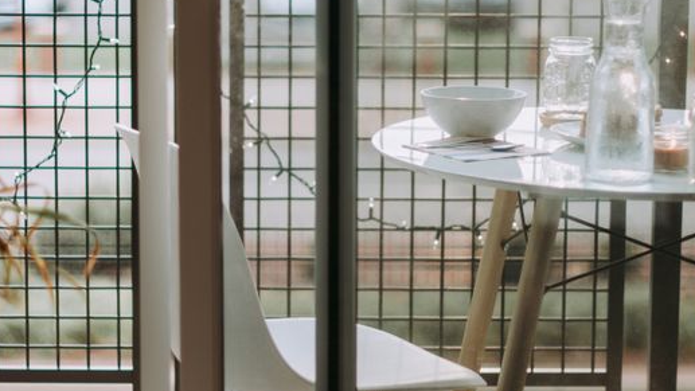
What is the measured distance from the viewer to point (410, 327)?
2351mm

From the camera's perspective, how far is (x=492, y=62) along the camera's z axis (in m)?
2.30

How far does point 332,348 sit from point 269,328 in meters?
0.09

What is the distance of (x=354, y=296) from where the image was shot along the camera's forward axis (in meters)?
2.35

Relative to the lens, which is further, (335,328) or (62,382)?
(62,382)

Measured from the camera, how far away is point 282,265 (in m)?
2.34

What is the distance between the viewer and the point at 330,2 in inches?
89.9

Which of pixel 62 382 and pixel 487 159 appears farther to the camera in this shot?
pixel 62 382

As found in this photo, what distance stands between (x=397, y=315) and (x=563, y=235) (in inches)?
10.0

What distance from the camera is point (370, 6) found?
229 cm

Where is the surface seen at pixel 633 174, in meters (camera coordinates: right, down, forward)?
(0.39, -0.03, 2.33)

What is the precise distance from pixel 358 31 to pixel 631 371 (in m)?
0.61

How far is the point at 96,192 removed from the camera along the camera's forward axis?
12.8ft

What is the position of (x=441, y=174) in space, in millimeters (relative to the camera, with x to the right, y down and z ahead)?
(128, -29, 2327)

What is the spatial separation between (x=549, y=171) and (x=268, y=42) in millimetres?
421

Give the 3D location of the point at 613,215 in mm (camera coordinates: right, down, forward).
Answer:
(365, 28, 2350)

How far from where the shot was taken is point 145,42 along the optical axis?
7.68 feet

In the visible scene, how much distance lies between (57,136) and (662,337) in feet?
5.87

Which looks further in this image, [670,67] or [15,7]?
[15,7]

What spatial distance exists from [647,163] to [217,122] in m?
0.59

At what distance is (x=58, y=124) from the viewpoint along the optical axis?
3769 millimetres
